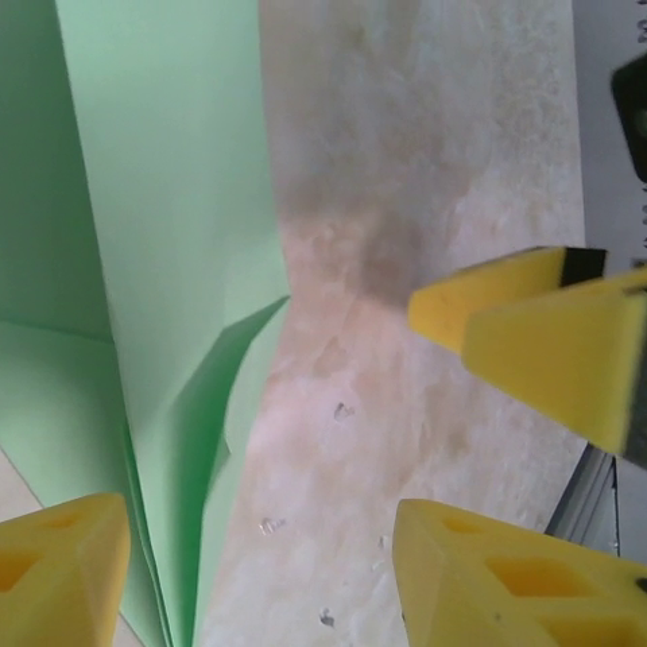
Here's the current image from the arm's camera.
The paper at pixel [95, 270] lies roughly 7.4 cm from the fingertips.
